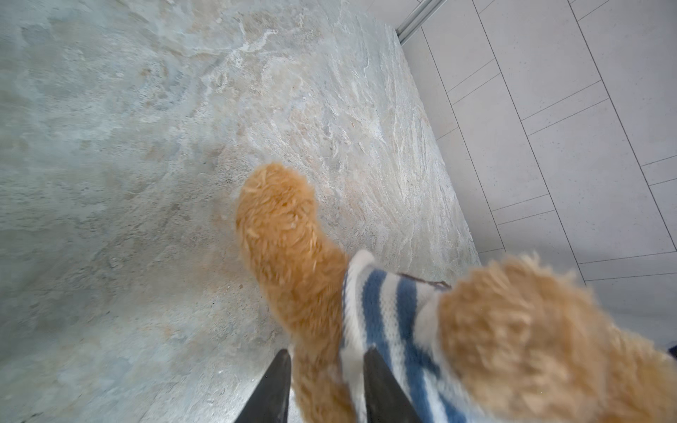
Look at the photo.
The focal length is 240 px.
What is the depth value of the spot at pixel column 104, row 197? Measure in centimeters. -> Roughly 19.5 centimeters from the viewpoint.
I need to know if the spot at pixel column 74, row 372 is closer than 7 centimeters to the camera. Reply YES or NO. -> NO
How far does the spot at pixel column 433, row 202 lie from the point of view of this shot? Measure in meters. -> Maybe 0.550 meters.
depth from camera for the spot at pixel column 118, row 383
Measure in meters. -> The depth is 0.173 meters.
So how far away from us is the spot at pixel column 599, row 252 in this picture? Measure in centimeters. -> Its depth is about 51.7 centimeters.
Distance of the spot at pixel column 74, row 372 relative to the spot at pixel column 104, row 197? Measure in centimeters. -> Roughly 12.1 centimeters.
